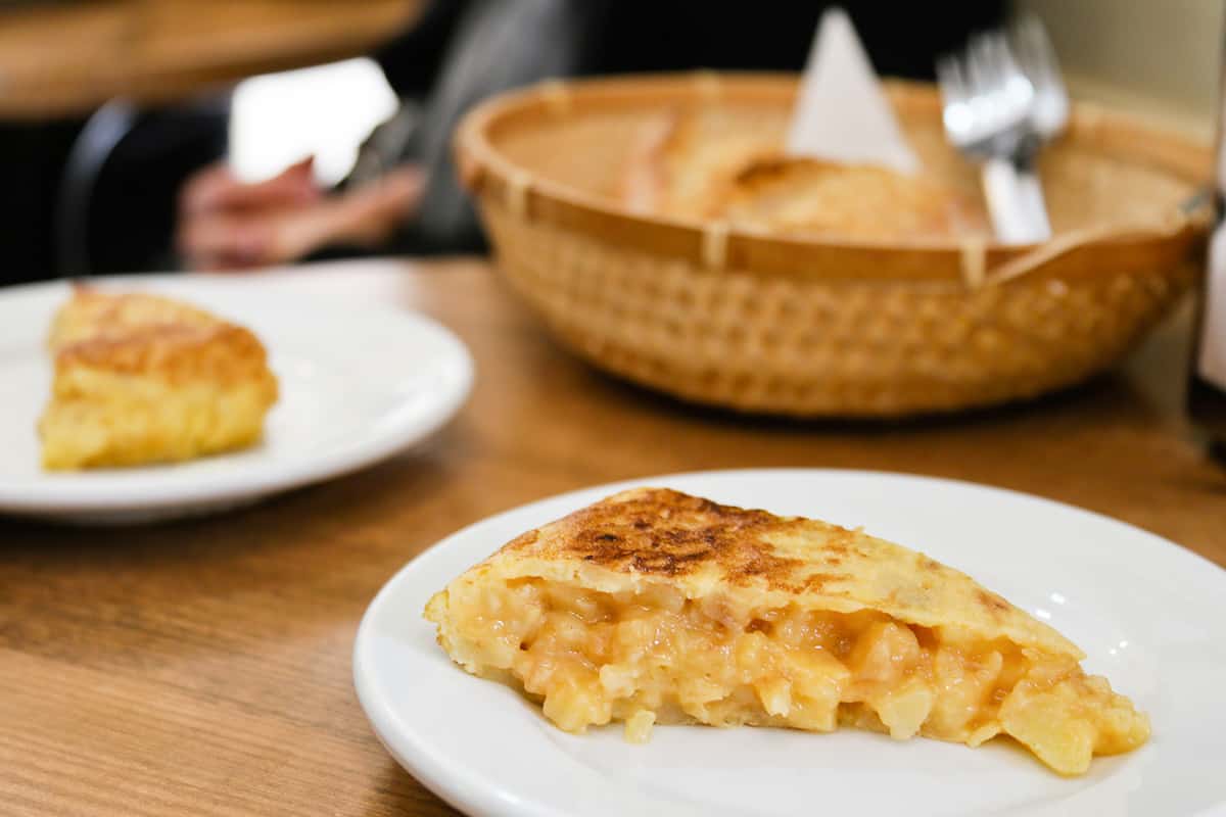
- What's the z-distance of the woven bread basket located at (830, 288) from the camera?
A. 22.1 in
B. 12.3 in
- A
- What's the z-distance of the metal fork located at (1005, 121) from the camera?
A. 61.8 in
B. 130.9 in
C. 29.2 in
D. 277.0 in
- C
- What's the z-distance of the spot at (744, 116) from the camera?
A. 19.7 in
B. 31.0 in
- B
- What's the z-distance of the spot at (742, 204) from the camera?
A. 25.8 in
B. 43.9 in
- A
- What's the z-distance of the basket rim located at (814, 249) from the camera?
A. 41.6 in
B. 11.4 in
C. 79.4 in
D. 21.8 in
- D
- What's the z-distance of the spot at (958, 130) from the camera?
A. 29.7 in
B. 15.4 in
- A
